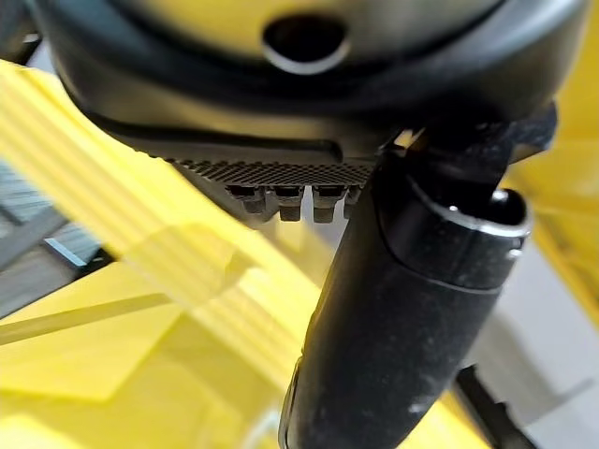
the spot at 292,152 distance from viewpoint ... 6.2 centimetres
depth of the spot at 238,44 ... 4.3 centimetres
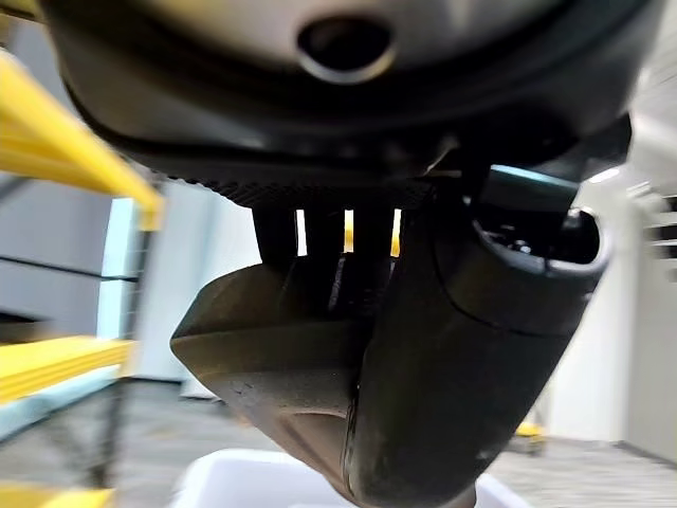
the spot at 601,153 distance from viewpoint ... 5.4 centimetres
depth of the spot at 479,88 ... 4.7 centimetres
